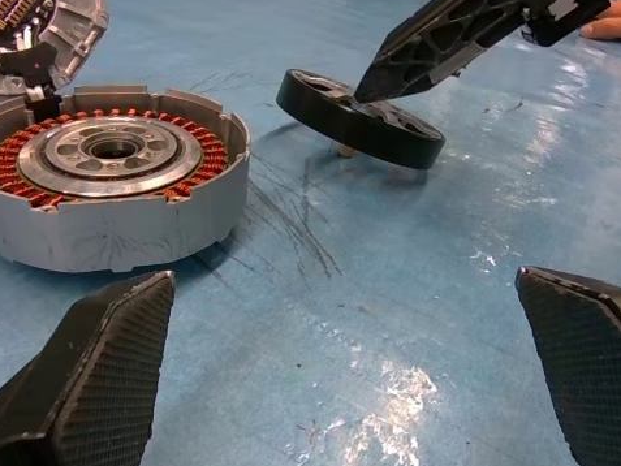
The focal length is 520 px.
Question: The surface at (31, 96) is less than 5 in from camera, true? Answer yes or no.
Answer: No

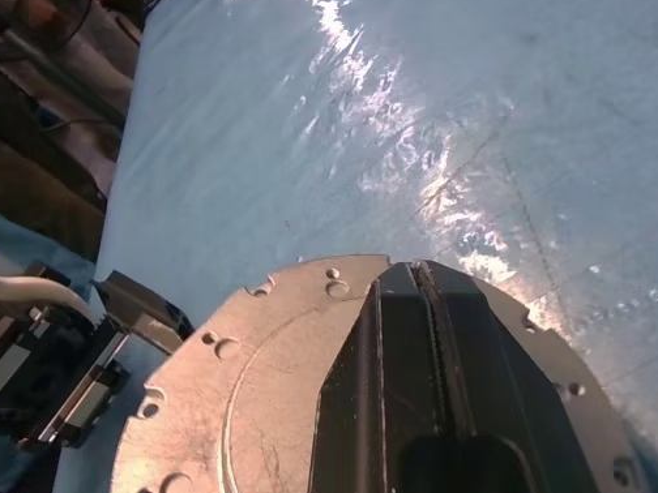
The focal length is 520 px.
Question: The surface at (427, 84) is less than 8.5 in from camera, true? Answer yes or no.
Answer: No

